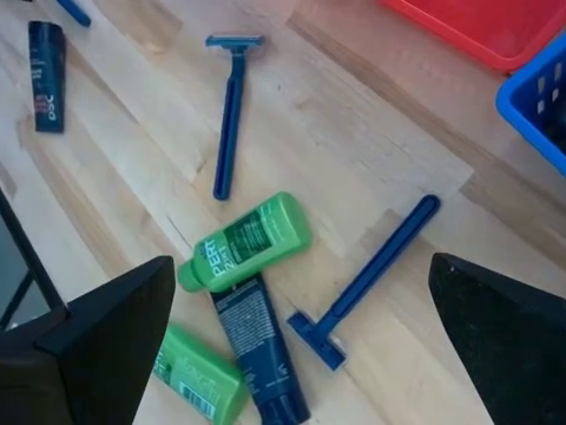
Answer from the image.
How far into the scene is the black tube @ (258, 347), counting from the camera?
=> 9.4 inches
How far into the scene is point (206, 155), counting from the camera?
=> 11.3 inches
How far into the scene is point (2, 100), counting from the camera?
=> 16.9 inches
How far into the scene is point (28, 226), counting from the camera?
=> 15.6 inches
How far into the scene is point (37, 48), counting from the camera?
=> 14.1 inches
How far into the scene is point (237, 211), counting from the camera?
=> 10.7 inches
